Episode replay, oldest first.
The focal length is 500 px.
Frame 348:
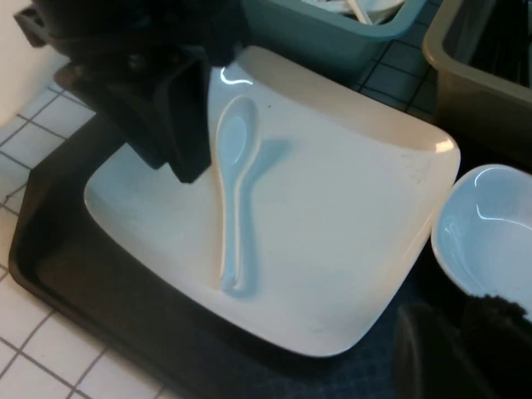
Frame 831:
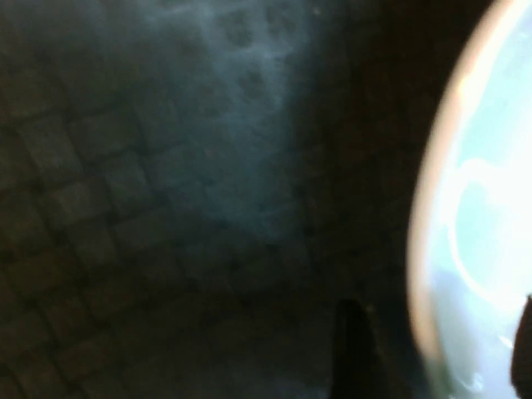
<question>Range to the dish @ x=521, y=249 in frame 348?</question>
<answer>Looks like 0.396 m.</answer>
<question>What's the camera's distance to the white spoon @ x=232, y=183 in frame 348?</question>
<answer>Depth: 0.419 m.</answer>
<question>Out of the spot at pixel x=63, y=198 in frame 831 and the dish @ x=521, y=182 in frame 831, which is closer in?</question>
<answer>The spot at pixel x=63, y=198 in frame 831 is nearer.</answer>
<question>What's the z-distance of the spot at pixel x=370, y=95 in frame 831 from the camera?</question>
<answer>Approximately 0.105 m.</answer>
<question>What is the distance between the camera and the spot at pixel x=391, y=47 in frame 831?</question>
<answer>Estimated at 0.104 m.</answer>
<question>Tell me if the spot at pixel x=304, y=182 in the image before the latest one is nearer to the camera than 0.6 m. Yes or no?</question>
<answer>Yes.</answer>
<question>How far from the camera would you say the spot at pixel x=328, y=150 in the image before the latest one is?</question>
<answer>Close to 0.441 m.</answer>
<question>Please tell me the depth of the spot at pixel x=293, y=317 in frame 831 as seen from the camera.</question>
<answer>About 0.114 m from the camera.</answer>
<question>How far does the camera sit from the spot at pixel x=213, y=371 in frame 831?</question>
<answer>Close to 0.109 m.</answer>
